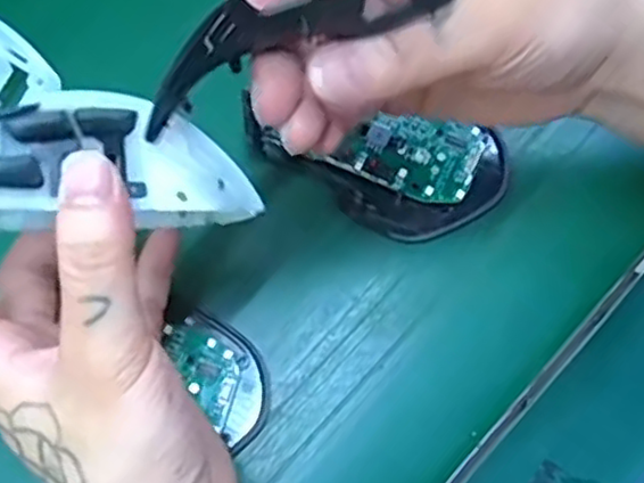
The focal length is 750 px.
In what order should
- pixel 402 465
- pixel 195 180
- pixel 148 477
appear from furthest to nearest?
pixel 402 465 > pixel 195 180 > pixel 148 477

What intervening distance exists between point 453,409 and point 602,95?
133mm

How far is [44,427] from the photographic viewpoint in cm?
21.2

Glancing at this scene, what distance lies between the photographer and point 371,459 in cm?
30.7

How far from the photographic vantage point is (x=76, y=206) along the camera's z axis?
0.678 ft

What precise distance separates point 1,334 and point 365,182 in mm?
168

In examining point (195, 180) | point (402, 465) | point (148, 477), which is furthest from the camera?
point (402, 465)

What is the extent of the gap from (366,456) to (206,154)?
0.473ft

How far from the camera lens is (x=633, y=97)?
0.275m

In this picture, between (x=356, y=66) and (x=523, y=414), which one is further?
(x=523, y=414)

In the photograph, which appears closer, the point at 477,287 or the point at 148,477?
the point at 148,477

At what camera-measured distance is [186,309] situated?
320 millimetres

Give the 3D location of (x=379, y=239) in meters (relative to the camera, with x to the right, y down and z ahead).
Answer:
(0.024, 0.001, 0.331)

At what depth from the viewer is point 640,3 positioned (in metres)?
0.253

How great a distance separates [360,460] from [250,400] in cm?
5.2

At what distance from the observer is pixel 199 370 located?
30.3 cm

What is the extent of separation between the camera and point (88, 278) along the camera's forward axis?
20.3cm

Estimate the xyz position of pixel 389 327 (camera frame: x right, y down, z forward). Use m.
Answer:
(0.028, 0.038, 0.320)

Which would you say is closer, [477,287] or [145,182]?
[145,182]

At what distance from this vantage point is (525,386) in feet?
1.041

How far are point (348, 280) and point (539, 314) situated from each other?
8.6 centimetres

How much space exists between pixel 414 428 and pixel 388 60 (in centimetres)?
15.7

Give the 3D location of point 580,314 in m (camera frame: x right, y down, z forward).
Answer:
(0.114, 0.034, 0.336)
